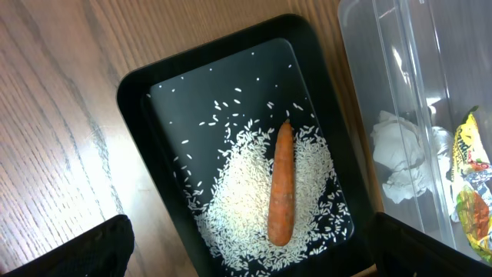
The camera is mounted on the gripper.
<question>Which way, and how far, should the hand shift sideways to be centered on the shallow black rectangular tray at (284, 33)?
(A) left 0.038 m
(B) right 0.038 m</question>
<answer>(B)</answer>
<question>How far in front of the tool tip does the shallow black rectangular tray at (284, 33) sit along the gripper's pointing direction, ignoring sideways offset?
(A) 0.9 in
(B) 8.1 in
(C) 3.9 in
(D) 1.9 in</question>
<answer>(B)</answer>
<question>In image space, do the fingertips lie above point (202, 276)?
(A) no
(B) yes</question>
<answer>(B)</answer>
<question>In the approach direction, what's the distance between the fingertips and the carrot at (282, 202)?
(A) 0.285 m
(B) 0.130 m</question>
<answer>(B)</answer>
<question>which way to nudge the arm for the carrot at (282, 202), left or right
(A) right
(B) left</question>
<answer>(A)</answer>
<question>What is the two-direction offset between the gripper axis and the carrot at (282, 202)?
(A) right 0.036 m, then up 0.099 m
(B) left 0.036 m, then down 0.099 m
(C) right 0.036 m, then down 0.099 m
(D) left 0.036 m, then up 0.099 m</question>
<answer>(C)</answer>
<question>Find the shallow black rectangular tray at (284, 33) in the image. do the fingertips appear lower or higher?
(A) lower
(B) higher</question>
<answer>(A)</answer>
